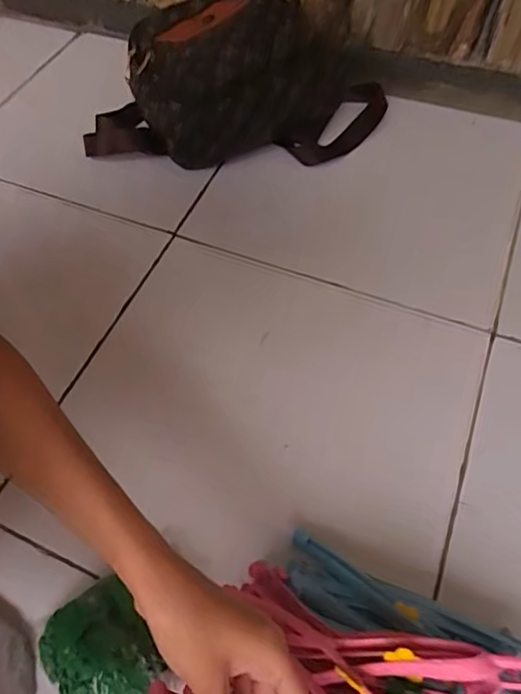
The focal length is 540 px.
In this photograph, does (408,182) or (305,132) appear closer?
(408,182)

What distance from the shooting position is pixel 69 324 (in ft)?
2.846

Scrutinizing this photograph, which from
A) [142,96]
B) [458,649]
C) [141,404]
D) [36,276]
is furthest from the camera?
[36,276]

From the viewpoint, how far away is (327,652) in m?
0.362

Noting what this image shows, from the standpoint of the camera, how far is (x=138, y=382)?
0.585 meters

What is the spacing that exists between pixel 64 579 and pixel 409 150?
654 mm

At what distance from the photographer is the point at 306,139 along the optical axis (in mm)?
778

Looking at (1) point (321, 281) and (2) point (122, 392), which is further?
(1) point (321, 281)

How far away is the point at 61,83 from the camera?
3.448 ft

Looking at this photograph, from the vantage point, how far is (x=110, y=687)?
391mm

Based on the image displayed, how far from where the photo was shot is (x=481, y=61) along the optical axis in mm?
779

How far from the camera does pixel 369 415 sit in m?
0.585

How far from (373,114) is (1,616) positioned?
0.775 metres

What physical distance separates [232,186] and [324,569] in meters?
0.492

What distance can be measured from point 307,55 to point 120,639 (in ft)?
2.248

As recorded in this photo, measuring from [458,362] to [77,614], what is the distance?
446 millimetres

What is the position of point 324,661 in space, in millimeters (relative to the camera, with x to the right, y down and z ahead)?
(39, 202, 361)

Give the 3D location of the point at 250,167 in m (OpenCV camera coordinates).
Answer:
(-0.017, -0.249, 0.751)

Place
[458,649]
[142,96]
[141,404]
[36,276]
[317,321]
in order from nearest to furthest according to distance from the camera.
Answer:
[458,649] < [141,404] < [317,321] < [142,96] < [36,276]

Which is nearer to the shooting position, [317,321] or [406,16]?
[317,321]

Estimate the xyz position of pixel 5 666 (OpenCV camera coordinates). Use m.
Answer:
(-0.202, 0.251, 0.418)

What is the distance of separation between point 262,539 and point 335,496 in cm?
8.8

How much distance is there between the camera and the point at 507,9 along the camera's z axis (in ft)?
2.377
